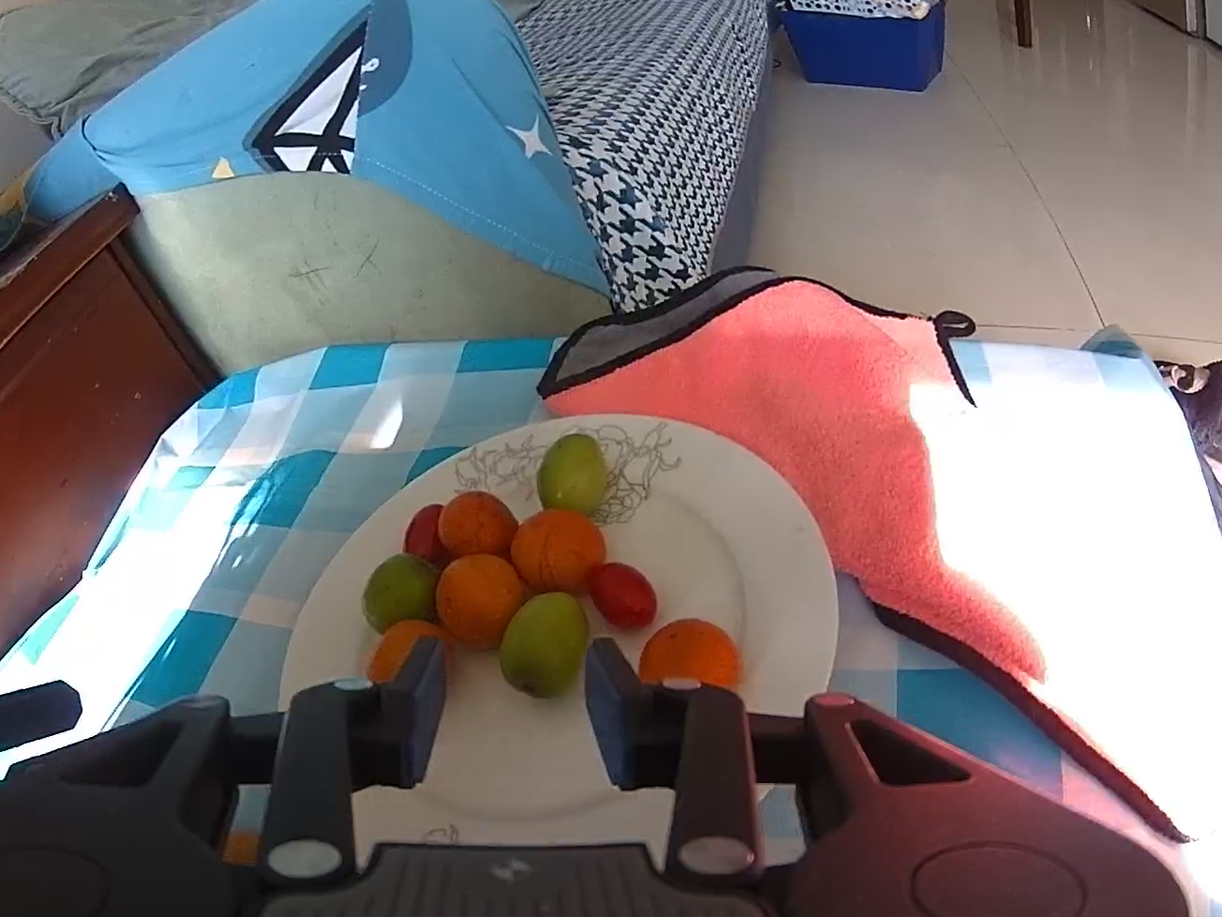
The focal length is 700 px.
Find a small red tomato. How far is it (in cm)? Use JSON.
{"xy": [624, 597], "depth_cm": 22.6}
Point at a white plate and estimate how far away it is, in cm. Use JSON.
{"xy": [723, 538], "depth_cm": 24.1}
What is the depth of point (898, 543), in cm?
19.7
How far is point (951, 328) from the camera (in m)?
0.277
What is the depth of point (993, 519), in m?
0.186
